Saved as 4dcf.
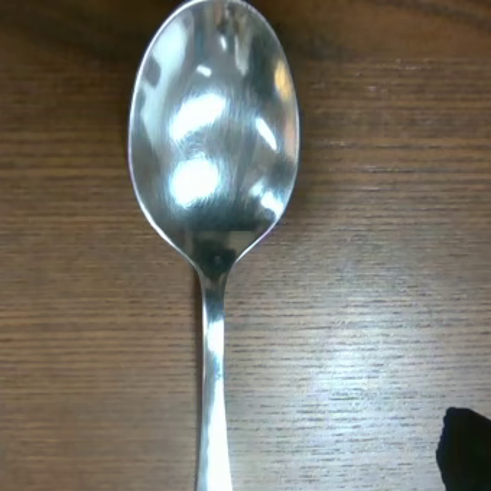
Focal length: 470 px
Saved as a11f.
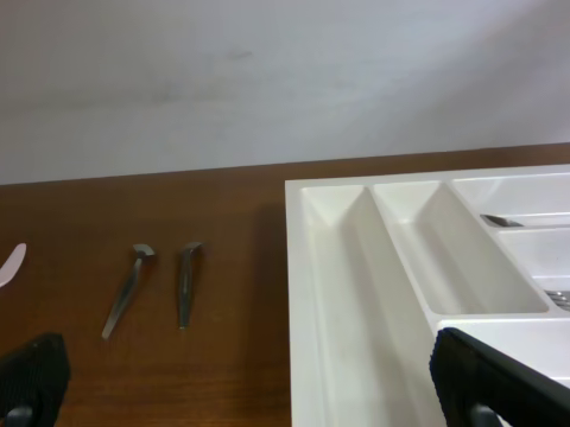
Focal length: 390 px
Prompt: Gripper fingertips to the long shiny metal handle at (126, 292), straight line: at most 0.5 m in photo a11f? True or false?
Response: True

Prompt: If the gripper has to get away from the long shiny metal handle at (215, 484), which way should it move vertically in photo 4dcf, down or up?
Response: Up

